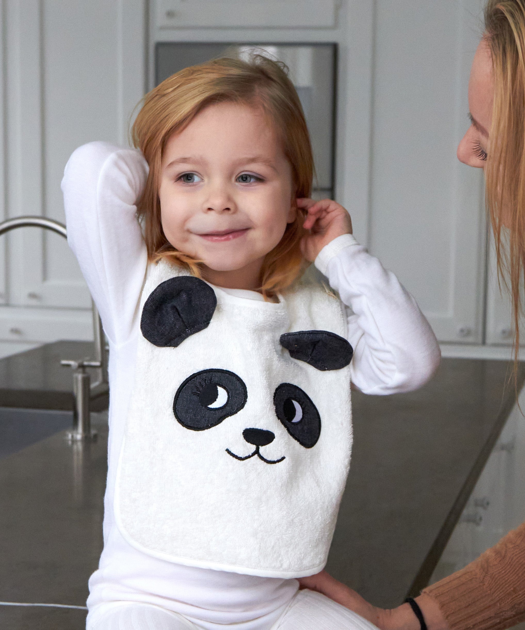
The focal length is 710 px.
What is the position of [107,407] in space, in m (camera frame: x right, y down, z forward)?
(-0.37, 0.22, 1.70)

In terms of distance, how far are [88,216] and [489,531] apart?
4.03 ft

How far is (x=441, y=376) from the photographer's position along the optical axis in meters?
1.93

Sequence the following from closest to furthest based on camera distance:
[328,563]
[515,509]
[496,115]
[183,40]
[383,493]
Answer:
[496,115]
[328,563]
[383,493]
[515,509]
[183,40]

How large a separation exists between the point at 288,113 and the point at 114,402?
1.33 ft

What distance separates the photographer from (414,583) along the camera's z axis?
896mm

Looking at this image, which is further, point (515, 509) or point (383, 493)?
point (515, 509)

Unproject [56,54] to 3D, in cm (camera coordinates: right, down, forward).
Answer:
(-87, -110, 302)

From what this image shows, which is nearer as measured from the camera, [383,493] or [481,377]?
[383,493]

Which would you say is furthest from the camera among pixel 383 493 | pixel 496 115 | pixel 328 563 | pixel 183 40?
pixel 183 40

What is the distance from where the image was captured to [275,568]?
0.76 metres

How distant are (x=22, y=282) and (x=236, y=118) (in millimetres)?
2540

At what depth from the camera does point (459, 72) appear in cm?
277

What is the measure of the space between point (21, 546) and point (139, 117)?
573 mm

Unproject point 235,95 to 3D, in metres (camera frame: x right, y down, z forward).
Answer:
(-0.03, -0.26, 0.83)

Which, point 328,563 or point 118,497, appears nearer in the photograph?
point 118,497

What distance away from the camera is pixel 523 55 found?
744mm

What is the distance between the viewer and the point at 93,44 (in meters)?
2.98

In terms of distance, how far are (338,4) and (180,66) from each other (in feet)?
2.23

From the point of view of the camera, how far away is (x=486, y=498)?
1.54 m

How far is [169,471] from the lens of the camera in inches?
30.7

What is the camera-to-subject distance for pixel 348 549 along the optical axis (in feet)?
3.20

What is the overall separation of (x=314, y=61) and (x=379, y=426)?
5.99ft
